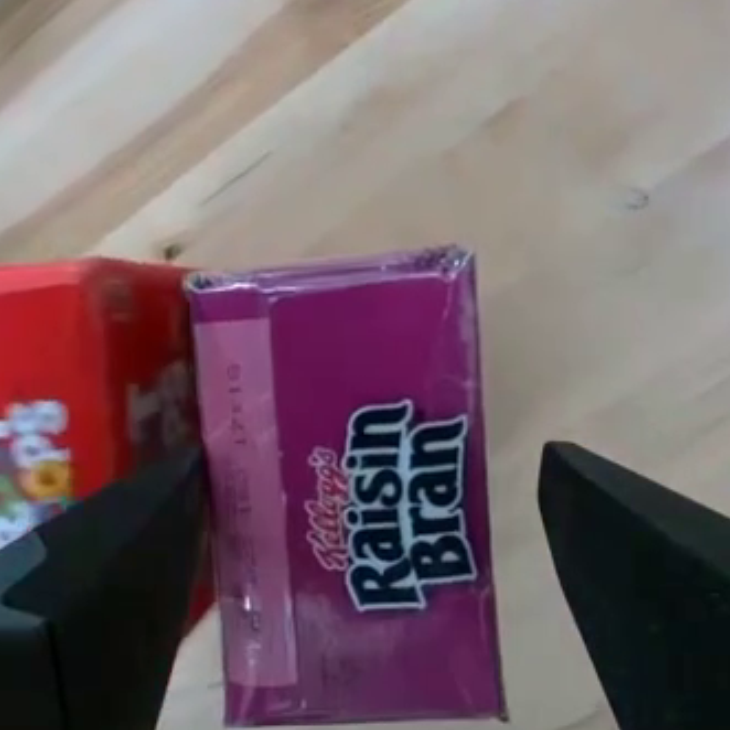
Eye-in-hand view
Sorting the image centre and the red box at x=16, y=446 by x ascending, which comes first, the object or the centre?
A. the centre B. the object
B. the object
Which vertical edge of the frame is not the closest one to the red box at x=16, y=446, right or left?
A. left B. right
B. right
